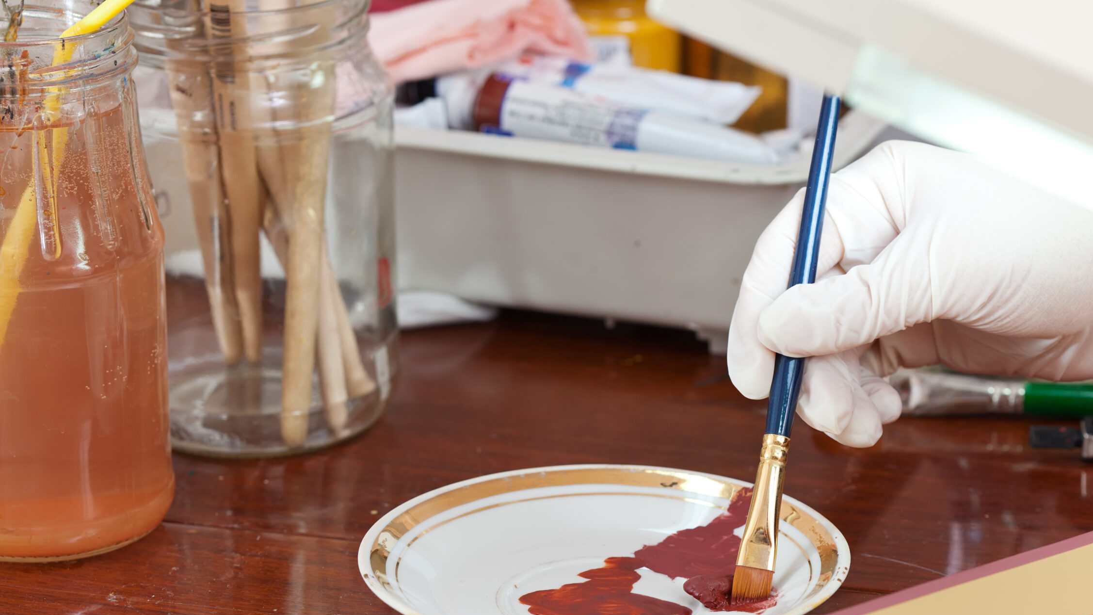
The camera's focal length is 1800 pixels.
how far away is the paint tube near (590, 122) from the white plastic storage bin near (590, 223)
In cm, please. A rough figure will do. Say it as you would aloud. four centimetres
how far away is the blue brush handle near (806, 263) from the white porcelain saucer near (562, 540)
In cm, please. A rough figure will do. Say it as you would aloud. eleven centimetres
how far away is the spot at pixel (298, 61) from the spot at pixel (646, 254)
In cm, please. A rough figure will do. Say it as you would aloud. seventeen centimetres
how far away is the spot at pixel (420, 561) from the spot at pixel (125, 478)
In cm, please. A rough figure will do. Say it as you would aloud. ten centimetres
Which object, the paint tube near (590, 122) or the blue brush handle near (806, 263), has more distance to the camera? the paint tube
